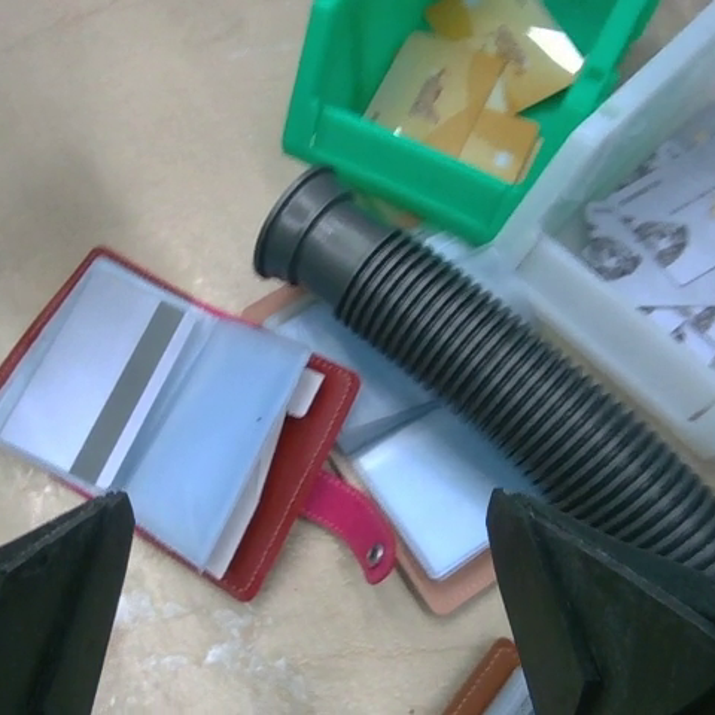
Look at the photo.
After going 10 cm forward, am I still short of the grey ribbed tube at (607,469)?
no
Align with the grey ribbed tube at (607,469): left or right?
right
